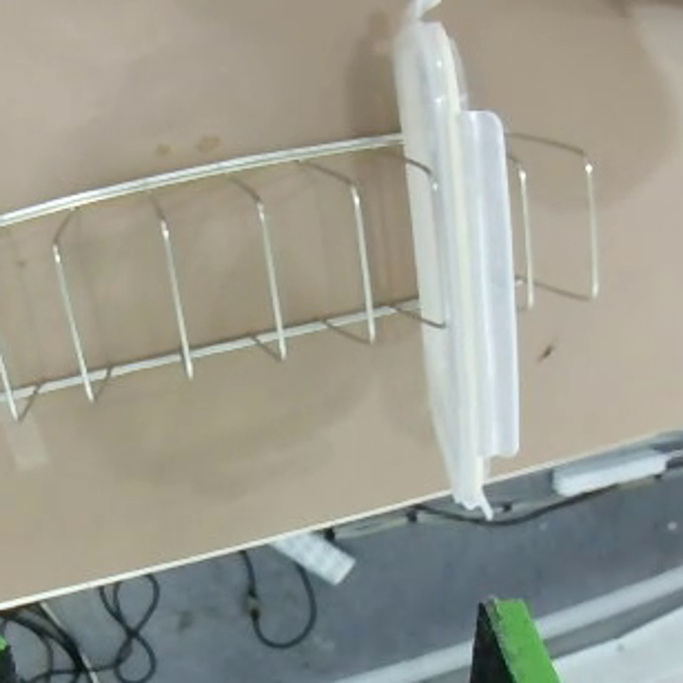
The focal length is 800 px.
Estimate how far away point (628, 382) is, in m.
0.468
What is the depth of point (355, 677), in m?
1.763
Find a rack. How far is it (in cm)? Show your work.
Position in the image: (360, 322)
Opposite edges: (143, 177), (188, 378)
Apparent size = sqrt((188 - 143)^2 + (378 - 177)^2) = 206 px
Physical size ≈ 10.9 cm
Distance from the camera = focal length * physical size / apparent size = 800 * 10.9 / 206 = 42.3 cm
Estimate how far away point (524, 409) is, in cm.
46.3
